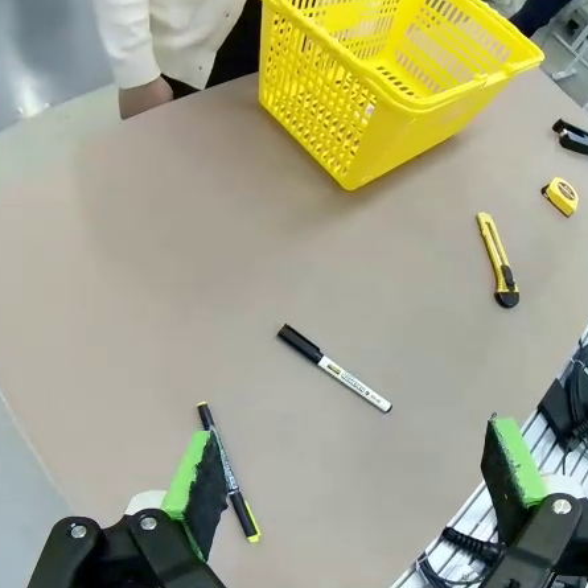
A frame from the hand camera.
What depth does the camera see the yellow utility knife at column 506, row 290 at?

59.6 centimeters

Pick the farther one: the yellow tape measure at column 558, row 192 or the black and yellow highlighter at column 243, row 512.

the yellow tape measure

